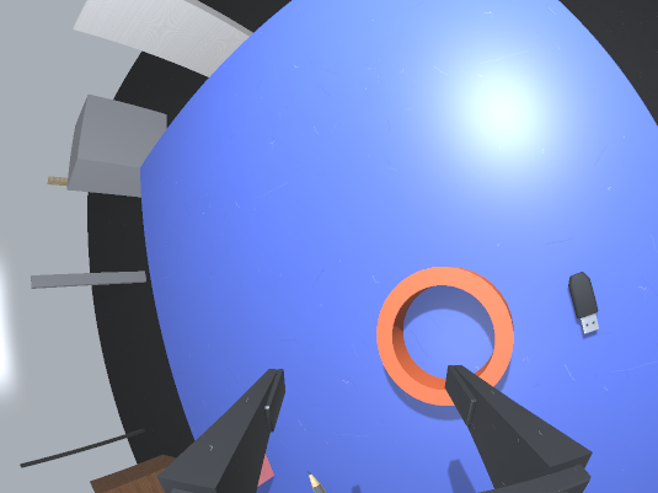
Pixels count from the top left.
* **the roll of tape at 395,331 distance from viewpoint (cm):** 23
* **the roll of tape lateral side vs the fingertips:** right
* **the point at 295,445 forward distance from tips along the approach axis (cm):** 16
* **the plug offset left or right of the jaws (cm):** right by 15
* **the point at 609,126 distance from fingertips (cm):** 25
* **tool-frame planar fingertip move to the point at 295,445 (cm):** left by 6; down by 18
